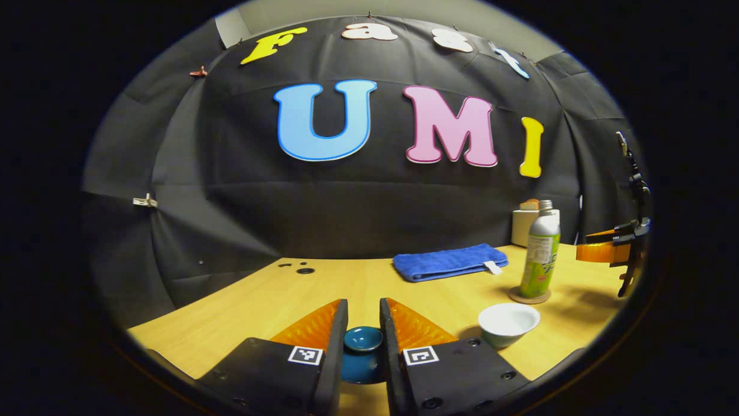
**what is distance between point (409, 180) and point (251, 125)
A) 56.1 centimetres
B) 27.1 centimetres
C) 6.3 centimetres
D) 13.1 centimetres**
A)

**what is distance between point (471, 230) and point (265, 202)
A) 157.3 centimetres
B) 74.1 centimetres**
B)

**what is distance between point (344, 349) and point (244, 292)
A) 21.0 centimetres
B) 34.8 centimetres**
B)

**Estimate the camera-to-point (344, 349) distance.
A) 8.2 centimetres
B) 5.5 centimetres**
A)

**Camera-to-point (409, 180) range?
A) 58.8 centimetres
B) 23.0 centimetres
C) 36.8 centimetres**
A)

